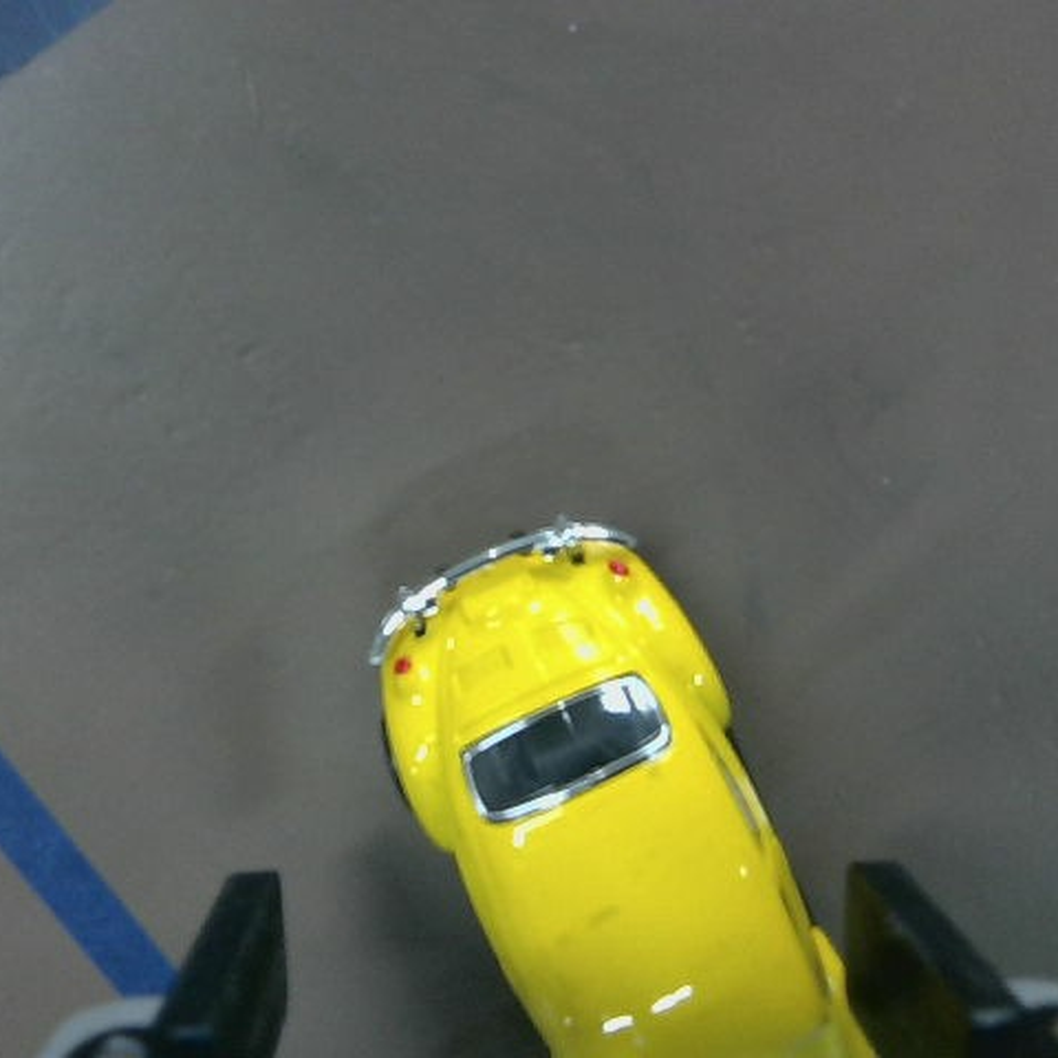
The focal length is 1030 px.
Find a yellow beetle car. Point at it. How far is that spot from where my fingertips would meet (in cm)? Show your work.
Where the fingertips would meet: pixel (558, 898), depth ≈ 16.0 cm
Yellow beetle car: pixel (554, 695), depth ≈ 13.0 cm
Ahead = object depth − fingertip depth = 13.0 − 16.0 = -3.0 cm
Right of the fingertips ≈ -0.3 cm
Down from the fingertips ≈ -3.7 cm
Distance = √(ahead² + right² + down²) = √((-3.0)² + (-0.3)² + (-3.7)²) = 4.8 cm
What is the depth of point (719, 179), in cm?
14.9
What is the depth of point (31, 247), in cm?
14.8
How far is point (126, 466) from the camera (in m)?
0.153
